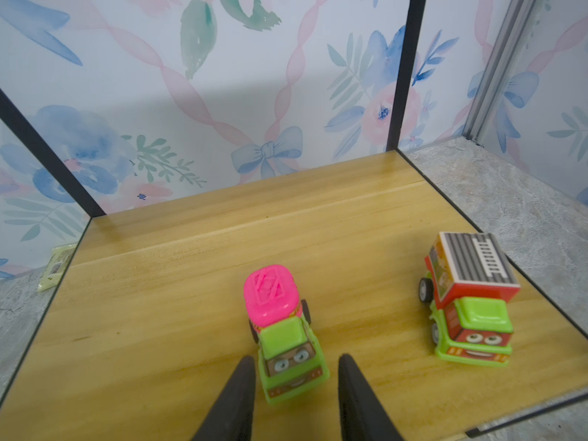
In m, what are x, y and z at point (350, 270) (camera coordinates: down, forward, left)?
(0.030, 0.158, -0.036)

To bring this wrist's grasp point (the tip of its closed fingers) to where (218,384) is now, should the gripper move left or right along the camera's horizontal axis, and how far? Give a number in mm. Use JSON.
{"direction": "left", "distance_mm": 37}

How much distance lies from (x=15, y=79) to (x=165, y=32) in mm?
188

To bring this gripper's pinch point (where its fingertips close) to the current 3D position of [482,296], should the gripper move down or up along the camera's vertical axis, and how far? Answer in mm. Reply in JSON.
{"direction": "up", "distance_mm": 22}

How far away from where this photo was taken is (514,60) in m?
0.51

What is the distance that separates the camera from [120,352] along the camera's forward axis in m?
0.14

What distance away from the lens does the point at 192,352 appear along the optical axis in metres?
0.13

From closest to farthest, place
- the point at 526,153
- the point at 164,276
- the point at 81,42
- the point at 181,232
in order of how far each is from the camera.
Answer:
the point at 164,276 < the point at 181,232 < the point at 81,42 < the point at 526,153

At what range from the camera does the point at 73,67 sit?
1.051 ft

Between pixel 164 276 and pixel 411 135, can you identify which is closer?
pixel 164 276

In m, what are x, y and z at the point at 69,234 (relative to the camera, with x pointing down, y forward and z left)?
(0.023, 0.439, 0.396)

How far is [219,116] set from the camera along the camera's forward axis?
412 mm

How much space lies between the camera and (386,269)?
6.13 inches

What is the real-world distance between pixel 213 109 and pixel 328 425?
1.362 ft

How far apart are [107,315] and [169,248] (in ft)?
0.17

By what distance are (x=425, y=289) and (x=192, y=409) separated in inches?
5.11

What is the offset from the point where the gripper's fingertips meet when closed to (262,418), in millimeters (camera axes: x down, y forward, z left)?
(31, 16, 14)

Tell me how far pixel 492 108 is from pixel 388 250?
2.019 ft

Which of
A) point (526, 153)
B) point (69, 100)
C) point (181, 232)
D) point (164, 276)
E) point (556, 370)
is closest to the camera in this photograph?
point (556, 370)

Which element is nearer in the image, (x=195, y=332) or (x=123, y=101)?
(x=195, y=332)

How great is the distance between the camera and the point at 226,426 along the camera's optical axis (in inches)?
2.41

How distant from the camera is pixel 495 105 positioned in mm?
559

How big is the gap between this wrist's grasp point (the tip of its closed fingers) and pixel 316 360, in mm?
14

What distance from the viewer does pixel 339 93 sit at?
18.10 inches

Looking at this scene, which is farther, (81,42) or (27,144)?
(81,42)

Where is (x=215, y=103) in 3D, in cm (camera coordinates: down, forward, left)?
(-17.4, 40.0, 12.5)

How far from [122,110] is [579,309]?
0.65 meters
